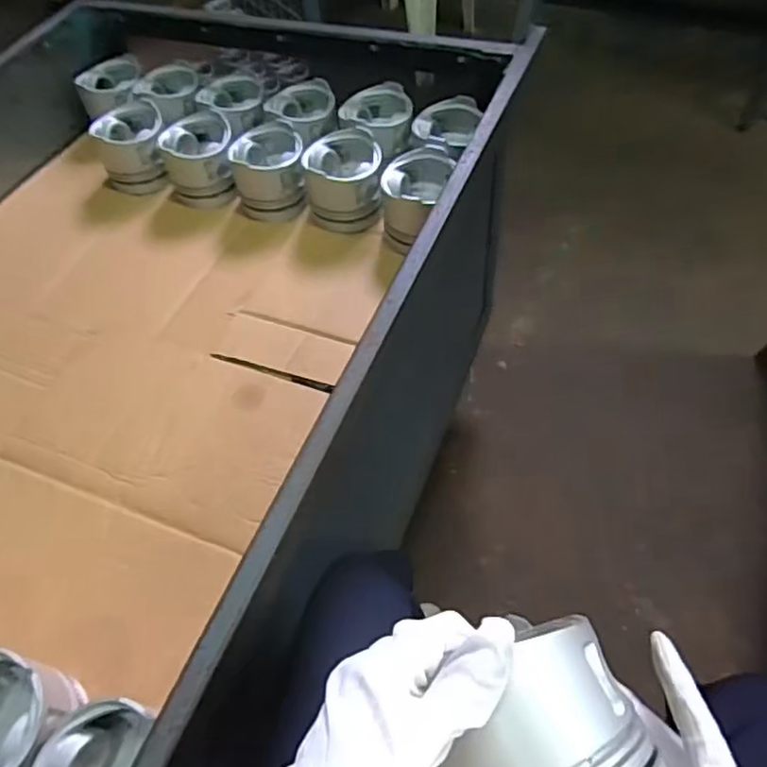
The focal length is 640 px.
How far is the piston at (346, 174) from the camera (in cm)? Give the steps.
Endpoints: (343, 129), (343, 233)
Actual size ≈ 14.1 cm
Apparent size = 233 − 129 = 104 px
Distance = focal length × actual size / apparent size = 640 × 14.1 / 104 = 86.8 cm
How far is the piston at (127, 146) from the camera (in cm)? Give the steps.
Endpoints: (130, 100), (131, 194)
Actual size ≈ 14.0 cm
Apparent size = √((131 − 130)² + (194 − 100)²) = 94 px
Distance = focal length × actual size / apparent size = 640 × 14.0 / 94 = 95.3 cm
